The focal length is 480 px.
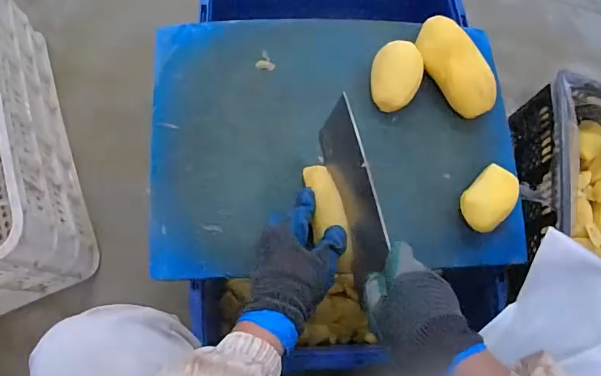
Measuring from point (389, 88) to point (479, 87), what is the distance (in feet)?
0.381

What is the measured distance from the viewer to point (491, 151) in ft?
1.900

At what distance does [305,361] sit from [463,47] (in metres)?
0.434

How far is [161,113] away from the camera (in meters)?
0.565

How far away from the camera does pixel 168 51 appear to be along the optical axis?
1.908 feet

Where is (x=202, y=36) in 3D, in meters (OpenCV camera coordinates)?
(-0.124, -0.199, 0.592)

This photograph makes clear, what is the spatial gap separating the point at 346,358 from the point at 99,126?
2.285ft

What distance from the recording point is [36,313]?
0.741 m

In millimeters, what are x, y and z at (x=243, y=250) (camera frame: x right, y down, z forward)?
(-65, 71, 538)

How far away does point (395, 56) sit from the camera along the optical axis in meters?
0.574

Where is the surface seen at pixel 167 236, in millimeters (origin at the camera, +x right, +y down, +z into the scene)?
(-152, 54, 532)

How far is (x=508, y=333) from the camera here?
451 millimetres

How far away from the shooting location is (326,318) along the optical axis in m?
0.651

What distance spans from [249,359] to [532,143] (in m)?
0.703

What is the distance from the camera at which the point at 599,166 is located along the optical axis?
784 mm

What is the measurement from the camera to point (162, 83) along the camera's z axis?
0.570 m
